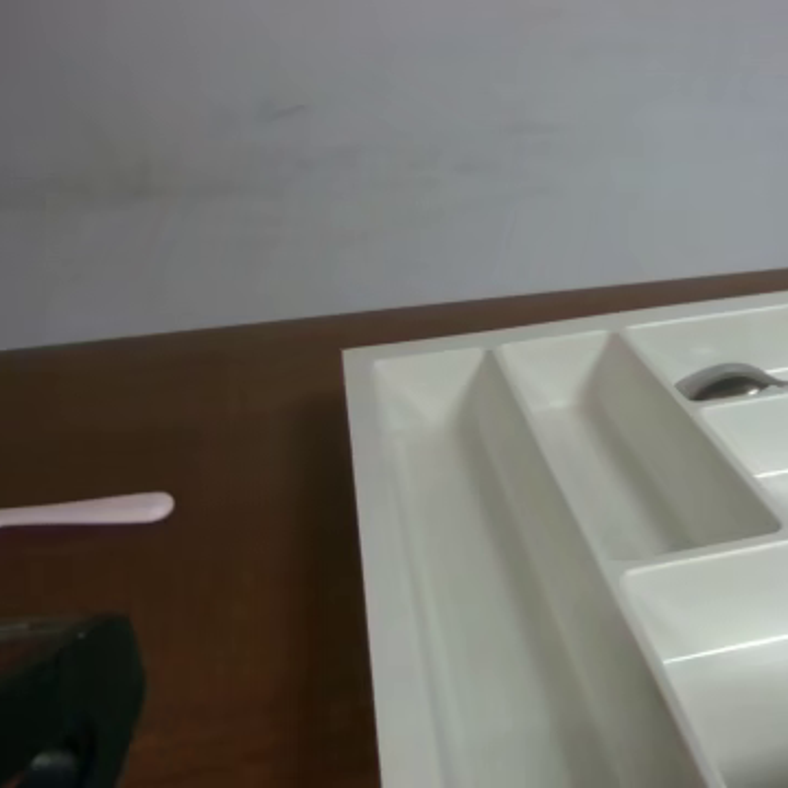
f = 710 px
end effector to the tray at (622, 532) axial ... 22 cm
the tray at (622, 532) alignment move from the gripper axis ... right: 7 cm, down: 15 cm
